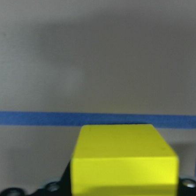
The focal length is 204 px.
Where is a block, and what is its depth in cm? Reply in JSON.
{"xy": [124, 163], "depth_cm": 10.4}
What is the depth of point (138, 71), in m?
0.151
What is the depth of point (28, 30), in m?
0.147
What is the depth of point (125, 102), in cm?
15.6
